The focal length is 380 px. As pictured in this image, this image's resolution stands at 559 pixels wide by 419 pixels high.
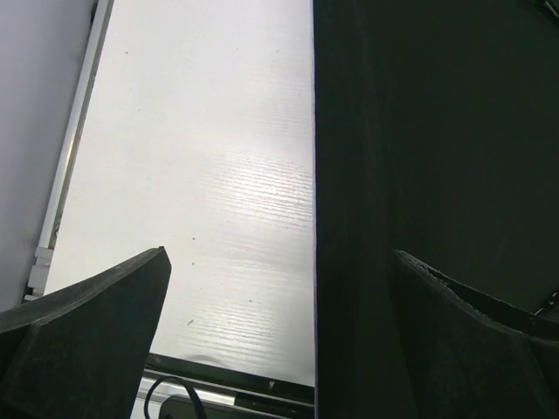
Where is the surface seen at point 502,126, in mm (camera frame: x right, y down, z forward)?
(194, -73, 322)

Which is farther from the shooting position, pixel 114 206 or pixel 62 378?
pixel 114 206

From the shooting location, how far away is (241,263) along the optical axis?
13.71 inches

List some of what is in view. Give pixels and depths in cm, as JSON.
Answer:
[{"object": "bench", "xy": [204, 174], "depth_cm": 36.1}, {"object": "pale rail", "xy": [72, 147], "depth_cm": 38.4}]

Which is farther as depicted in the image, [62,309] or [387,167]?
[387,167]

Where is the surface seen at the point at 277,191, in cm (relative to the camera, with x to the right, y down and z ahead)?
(-0.2, -1.6, 35.1)

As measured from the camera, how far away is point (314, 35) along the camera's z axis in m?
0.35

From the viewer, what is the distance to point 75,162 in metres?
0.38

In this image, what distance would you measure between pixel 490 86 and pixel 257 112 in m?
0.21

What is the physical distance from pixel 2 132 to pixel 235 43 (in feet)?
0.75

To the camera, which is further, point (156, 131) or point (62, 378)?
point (156, 131)

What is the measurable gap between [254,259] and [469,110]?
233mm

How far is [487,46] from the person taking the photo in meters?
0.33

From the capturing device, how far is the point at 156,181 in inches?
14.39

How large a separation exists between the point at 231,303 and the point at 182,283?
0.160ft

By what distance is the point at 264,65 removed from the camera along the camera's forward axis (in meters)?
0.36

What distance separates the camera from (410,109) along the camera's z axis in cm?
33.2

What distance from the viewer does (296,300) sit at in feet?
1.11
